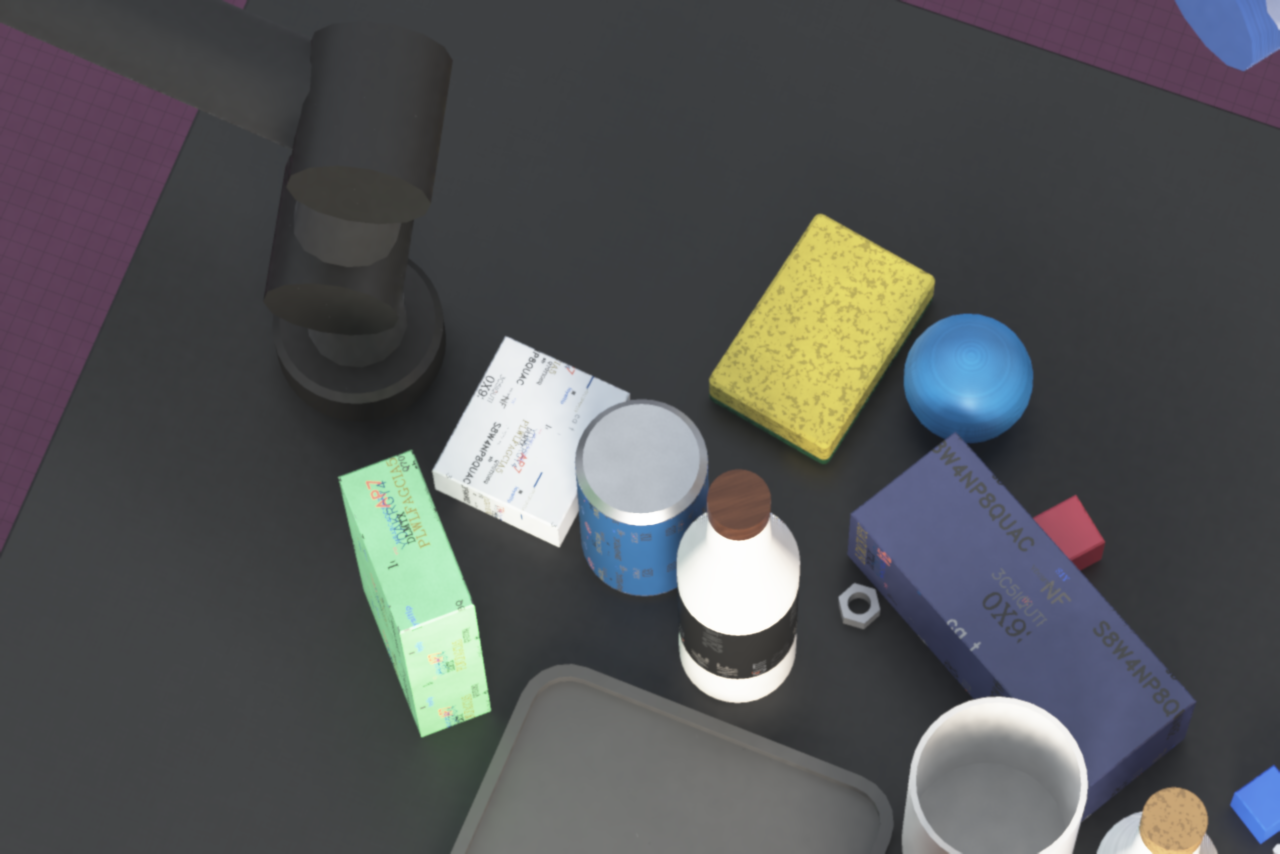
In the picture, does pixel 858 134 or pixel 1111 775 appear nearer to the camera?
pixel 1111 775

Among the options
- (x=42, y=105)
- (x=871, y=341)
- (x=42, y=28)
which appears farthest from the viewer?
(x=42, y=105)

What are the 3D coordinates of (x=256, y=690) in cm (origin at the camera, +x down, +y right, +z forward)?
(13.5, -19.7, 248.8)

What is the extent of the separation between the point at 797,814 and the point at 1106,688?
17.3 centimetres

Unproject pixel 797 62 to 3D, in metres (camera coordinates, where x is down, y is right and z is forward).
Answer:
(-0.196, 0.085, 2.603)

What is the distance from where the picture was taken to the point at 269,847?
2459 millimetres

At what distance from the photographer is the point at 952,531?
2440 mm

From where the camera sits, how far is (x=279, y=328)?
8.262 ft

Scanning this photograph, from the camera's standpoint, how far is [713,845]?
96.55 inches

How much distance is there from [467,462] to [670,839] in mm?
221

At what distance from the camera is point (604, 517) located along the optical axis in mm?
2397

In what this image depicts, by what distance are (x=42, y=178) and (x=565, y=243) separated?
0.972m

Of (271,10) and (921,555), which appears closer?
(921,555)

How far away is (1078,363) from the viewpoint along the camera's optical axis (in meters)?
2.542

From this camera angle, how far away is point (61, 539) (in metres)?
2.517

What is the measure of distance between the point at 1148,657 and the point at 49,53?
132.8cm

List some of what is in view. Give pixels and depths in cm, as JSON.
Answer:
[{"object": "box", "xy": [416, 592], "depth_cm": 231.8}, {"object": "sponge", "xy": [821, 338], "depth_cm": 251.9}]

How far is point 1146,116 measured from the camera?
258.9 centimetres
